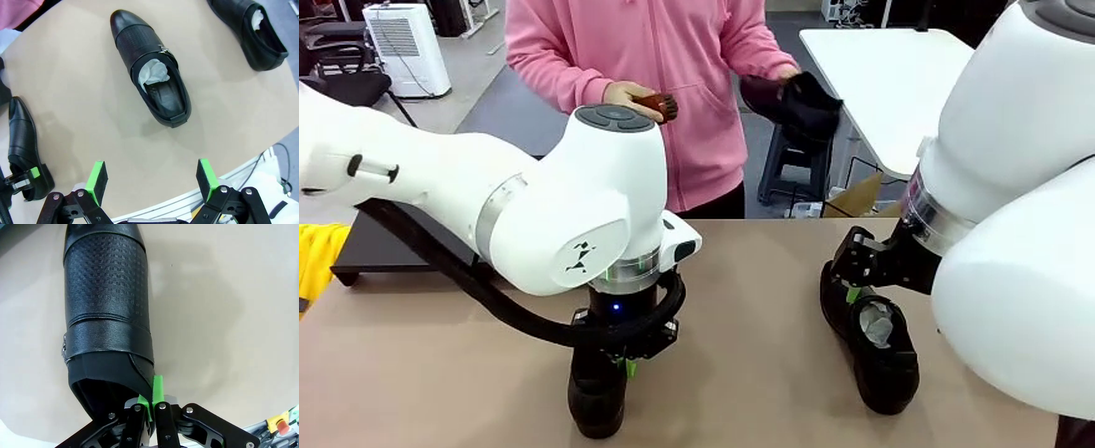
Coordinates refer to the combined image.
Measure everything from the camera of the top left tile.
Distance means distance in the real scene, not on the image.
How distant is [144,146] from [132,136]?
33 mm

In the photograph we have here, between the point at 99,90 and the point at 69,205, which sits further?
the point at 99,90

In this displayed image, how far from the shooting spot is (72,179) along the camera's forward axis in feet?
1.229

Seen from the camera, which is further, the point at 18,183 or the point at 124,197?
the point at 124,197

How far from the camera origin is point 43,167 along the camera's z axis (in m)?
0.353

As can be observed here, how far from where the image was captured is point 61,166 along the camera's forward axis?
0.375 m

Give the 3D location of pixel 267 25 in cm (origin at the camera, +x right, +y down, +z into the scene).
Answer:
(24.5, -18.8, 25.7)

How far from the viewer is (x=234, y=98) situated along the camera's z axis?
33.7 centimetres

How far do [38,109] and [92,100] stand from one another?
0.160 meters

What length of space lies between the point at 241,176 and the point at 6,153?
2.500 ft

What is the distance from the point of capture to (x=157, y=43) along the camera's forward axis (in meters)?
0.279

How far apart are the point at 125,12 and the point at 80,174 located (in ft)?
1.265

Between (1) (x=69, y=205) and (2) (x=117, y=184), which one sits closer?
(1) (x=69, y=205)

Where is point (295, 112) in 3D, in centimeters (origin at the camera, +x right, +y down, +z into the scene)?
(38.2, -0.9, 32.6)

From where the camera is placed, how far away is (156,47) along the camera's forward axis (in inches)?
10.40

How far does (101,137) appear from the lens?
0.362 meters

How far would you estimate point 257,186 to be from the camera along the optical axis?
413 mm

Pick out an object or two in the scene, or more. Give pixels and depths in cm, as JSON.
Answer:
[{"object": "shoes", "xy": [136, 50], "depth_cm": 27.1}]
